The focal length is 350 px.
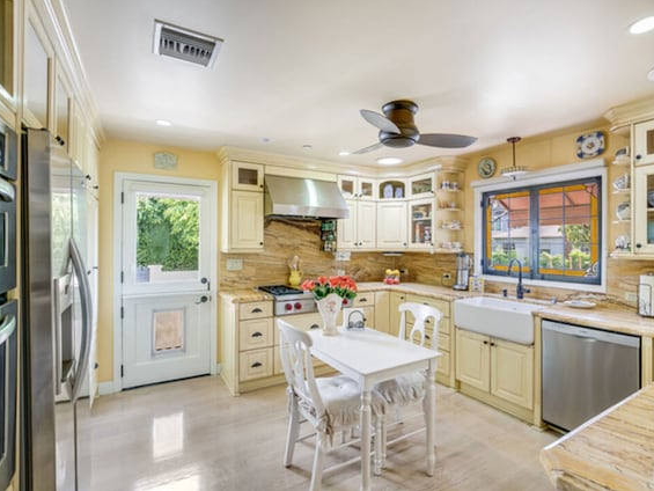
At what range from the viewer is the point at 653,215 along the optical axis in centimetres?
241

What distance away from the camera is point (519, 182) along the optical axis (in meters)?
3.53

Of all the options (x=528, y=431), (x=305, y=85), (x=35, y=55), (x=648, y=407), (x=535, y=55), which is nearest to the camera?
(x=648, y=407)

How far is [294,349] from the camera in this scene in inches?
82.0

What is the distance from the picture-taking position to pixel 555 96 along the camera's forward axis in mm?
2338

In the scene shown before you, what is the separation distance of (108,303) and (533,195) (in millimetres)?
4439

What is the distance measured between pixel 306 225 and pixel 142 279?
6.35 ft

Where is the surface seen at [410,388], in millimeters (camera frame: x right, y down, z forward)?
(558, 951, 2302)

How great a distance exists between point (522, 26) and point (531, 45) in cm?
20

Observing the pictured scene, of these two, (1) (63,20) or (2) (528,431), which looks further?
(2) (528,431)

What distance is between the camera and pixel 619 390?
2.32 meters

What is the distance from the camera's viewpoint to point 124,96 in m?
2.50

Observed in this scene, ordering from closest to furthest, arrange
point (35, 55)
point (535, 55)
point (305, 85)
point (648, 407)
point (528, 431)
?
point (648, 407), point (35, 55), point (535, 55), point (305, 85), point (528, 431)

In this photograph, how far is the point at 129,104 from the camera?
104 inches

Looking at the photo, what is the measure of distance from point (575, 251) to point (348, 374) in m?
2.61

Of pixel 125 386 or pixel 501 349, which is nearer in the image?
pixel 501 349

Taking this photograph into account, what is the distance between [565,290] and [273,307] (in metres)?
2.85

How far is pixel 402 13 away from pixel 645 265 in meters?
2.76

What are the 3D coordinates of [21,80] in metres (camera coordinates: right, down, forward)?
(-1.03, -0.56, 1.22)

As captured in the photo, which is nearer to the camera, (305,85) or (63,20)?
(63,20)

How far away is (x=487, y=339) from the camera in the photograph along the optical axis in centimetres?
317

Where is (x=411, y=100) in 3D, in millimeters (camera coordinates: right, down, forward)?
(600, -1027, 2439)

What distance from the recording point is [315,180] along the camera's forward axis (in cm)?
422
